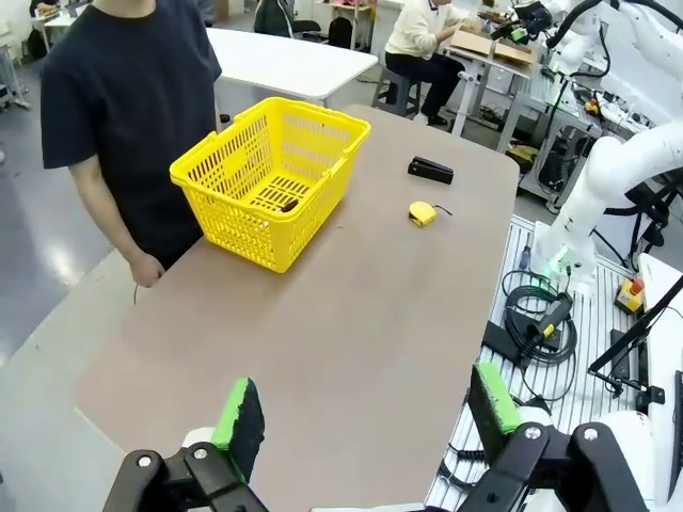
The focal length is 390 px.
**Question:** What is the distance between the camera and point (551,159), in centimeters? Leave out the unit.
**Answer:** 236.6

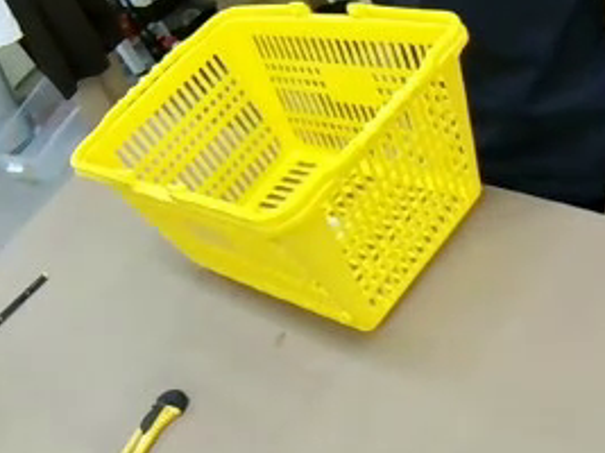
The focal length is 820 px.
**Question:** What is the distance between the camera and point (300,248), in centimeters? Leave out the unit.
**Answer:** 64.6

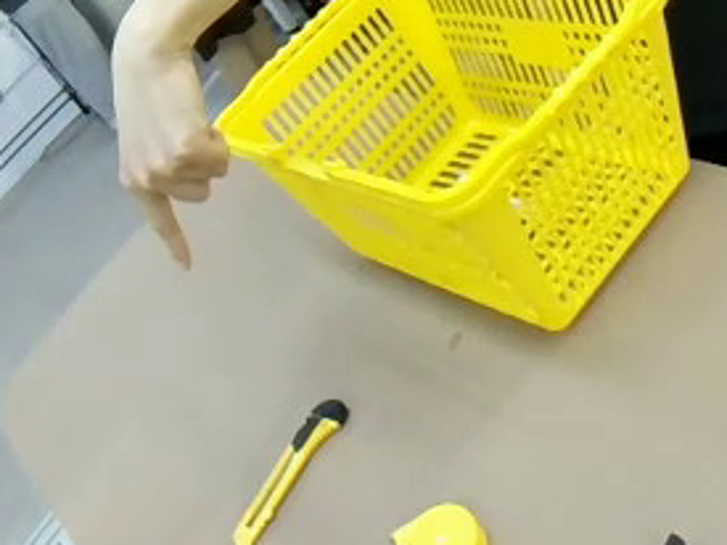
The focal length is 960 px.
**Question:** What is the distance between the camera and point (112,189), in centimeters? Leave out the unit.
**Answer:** 369.2

